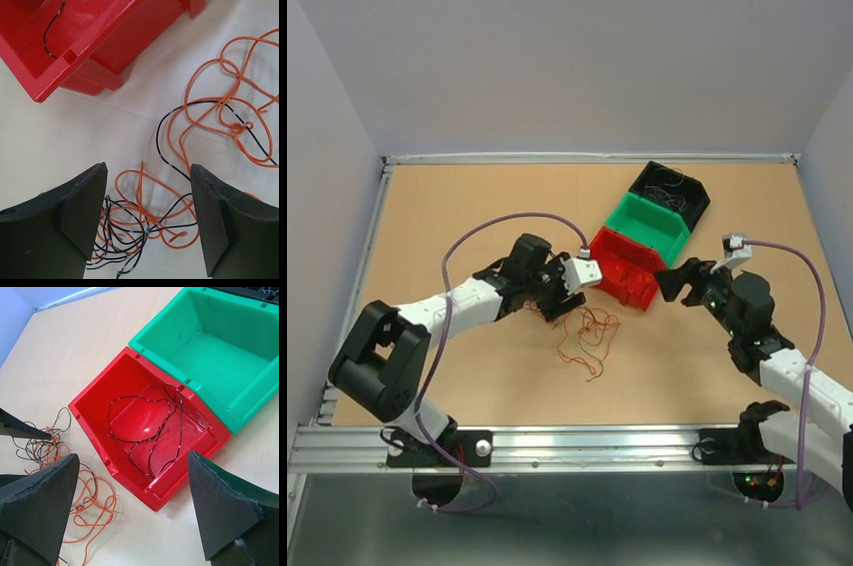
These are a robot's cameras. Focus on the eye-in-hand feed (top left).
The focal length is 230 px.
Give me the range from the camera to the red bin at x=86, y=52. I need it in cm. 13.3 centimeters.
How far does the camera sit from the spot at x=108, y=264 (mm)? It's 223 millimeters away.
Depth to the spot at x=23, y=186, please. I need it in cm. Close to 24.2 centimeters.
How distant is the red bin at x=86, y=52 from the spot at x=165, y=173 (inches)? approx 4.7 inches
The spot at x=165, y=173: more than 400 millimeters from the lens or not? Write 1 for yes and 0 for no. 0
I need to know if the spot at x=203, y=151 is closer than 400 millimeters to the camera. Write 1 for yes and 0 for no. 1
